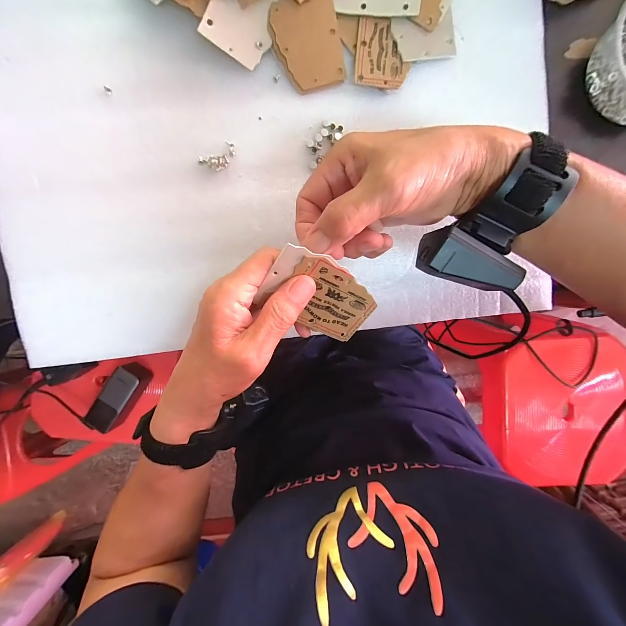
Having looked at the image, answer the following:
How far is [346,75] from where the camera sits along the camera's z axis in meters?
0.249

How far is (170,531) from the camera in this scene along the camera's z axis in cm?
23.5

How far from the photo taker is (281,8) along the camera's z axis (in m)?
0.235

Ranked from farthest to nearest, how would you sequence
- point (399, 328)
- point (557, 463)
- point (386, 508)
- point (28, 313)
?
1. point (557, 463)
2. point (399, 328)
3. point (28, 313)
4. point (386, 508)

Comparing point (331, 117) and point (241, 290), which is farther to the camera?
point (331, 117)

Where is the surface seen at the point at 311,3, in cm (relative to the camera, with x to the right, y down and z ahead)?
(-0.1, -26.6, 23.3)

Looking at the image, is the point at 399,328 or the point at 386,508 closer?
the point at 386,508

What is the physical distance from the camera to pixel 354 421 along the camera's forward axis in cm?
28.3

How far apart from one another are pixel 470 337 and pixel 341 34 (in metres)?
0.609

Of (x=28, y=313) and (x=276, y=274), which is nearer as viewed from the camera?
(x=276, y=274)

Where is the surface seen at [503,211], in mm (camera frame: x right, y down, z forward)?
(118, -63, 169)

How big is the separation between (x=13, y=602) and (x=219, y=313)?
1.533 meters

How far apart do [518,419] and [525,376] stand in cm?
9.4

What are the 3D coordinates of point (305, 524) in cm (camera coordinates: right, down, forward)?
(-0.5, 14.8, 19.0)

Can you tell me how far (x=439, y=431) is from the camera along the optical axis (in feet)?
0.916

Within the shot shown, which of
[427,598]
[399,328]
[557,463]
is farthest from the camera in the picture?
[557,463]

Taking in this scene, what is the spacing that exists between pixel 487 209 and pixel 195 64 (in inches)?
11.26

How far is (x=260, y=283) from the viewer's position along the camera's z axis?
0.589ft

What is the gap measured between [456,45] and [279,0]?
161 mm

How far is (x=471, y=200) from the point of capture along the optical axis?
178 mm

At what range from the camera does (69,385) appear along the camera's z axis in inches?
22.31

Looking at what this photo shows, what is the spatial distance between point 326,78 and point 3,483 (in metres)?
1.044

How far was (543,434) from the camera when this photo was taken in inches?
22.06
